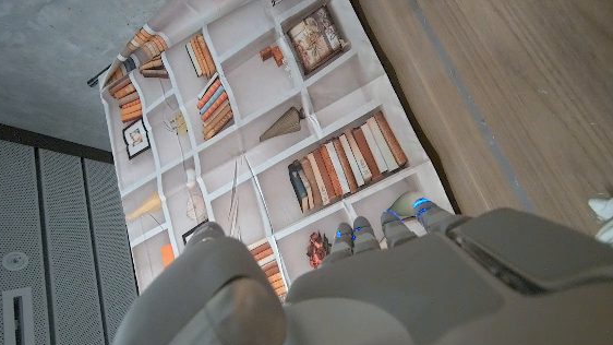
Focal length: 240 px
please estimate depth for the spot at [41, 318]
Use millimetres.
925
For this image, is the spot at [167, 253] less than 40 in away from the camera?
yes
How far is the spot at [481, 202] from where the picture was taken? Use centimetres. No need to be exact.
38
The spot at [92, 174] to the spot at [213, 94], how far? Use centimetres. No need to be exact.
112
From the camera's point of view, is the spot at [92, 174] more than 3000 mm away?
no
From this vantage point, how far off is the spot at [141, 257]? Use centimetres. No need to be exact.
69
